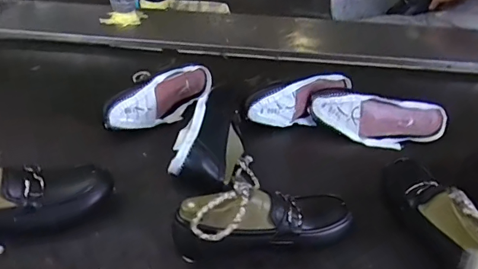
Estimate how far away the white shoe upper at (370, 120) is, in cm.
81.9
